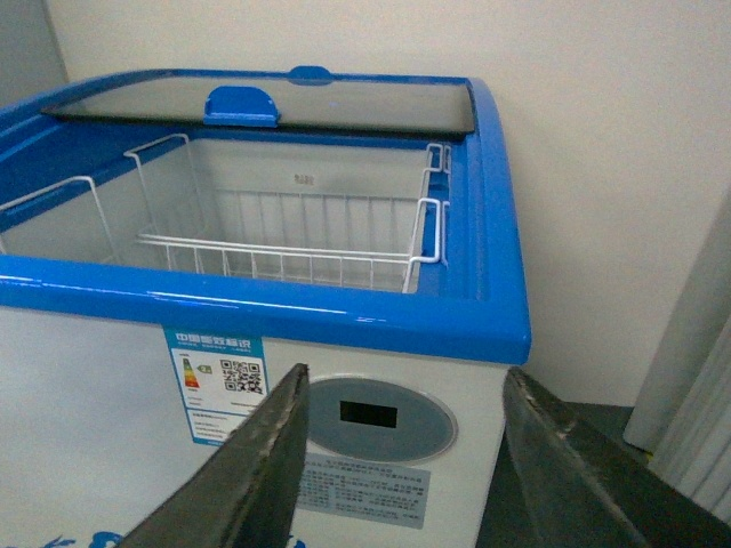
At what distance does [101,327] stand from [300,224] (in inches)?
20.95

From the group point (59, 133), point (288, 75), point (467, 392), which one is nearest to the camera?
point (467, 392)

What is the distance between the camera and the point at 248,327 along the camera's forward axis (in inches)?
10.98

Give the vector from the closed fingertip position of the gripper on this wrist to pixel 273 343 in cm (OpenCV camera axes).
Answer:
(-6.6, 1.7, 18.6)

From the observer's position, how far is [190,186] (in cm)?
78.0

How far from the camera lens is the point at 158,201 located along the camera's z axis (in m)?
0.693

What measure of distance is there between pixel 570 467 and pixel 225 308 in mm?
235

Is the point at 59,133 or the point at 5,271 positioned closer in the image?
the point at 5,271

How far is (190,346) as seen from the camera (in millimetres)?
303

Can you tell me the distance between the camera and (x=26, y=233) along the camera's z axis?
494 millimetres

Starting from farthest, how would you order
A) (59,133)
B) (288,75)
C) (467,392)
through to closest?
(288,75) > (59,133) > (467,392)

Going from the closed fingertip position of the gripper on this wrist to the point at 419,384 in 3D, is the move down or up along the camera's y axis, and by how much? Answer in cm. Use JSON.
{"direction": "down", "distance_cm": 4.2}

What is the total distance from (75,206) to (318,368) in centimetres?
44.8

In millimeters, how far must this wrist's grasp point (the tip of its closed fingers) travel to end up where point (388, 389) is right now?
188

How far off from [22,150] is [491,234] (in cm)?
51.2

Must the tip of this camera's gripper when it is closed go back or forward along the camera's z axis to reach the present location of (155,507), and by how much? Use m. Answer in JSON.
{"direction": "back", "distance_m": 0.040}

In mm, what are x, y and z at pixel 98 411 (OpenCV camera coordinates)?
(-208, 103, 351)

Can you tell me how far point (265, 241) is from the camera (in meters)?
0.848

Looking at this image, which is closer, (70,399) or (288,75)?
(70,399)

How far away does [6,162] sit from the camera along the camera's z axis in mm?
479

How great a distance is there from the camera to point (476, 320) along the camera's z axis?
25.5cm

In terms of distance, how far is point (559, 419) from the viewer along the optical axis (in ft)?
0.256

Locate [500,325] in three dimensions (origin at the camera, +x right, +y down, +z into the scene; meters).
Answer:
(0.074, 0.026, 0.250)

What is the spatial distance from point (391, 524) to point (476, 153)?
13.27 inches

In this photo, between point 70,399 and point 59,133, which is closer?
point 70,399

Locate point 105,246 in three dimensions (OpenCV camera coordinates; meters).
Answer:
(-0.343, -0.044, 0.595)

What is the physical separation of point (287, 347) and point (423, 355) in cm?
8.5
